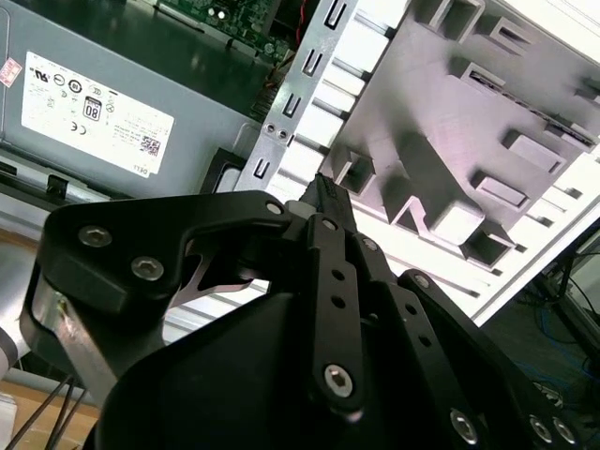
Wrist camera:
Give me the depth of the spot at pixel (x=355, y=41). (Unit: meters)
Its depth is about 0.317 m.
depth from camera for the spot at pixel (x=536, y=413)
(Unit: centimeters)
Maybe 8.2 cm.
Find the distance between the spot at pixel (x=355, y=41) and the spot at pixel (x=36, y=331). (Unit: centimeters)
Estimated: 31.3 cm.
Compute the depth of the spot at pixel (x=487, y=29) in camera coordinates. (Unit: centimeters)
The spot at pixel (x=487, y=29) sits about 29.1 cm away.
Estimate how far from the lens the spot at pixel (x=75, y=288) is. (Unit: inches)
2.9 in from the camera.
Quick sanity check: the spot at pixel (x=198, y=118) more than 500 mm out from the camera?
no
